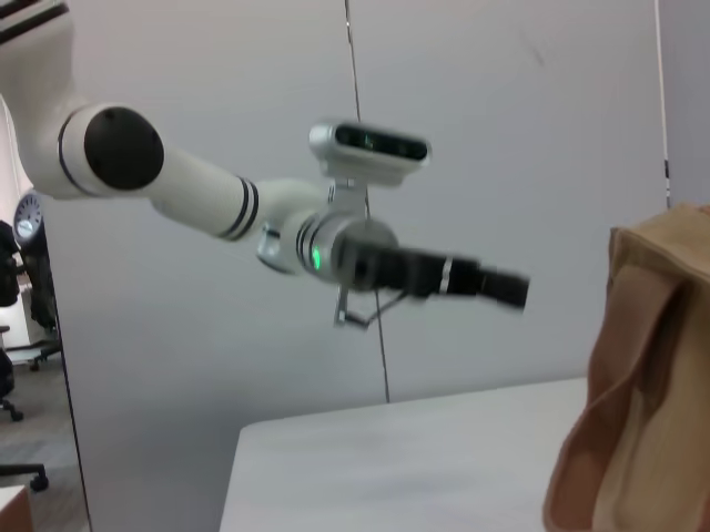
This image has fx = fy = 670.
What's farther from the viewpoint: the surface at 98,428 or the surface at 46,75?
The surface at 98,428 lies farther out.
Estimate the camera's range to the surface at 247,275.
Around 83.4 centimetres.
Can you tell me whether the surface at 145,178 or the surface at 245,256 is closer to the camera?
The surface at 145,178, it seems.
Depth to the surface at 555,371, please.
It's about 89.9 centimetres away.
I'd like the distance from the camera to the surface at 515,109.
86.7 centimetres from the camera.
